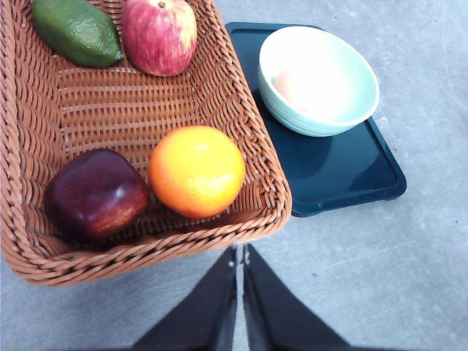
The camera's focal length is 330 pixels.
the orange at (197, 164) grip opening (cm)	7
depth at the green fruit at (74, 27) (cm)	29
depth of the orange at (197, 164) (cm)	25
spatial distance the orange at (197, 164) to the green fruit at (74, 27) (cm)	17
